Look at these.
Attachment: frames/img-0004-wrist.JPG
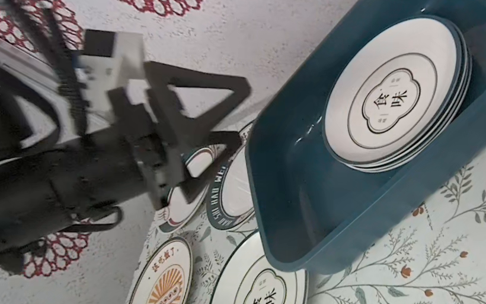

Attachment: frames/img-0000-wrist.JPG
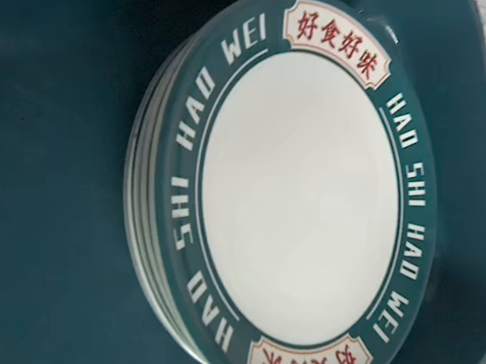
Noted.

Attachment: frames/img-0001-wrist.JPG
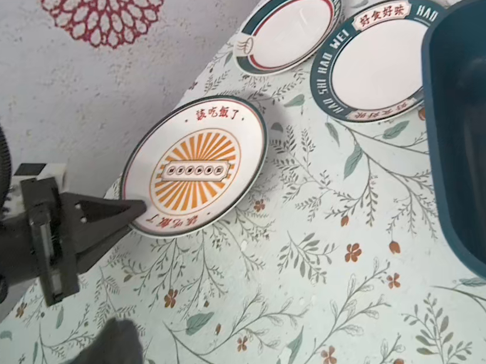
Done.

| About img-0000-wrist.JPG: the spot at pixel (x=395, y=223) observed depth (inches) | 11 |
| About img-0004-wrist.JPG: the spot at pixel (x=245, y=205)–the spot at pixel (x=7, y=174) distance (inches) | 13 |
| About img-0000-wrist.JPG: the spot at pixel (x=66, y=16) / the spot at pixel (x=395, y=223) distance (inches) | 8 |
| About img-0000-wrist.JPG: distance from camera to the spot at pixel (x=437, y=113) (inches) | 13 |
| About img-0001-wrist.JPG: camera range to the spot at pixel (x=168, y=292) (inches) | 18 |
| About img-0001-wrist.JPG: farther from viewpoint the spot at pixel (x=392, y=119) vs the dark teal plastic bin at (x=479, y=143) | spot at pixel (x=392, y=119) |
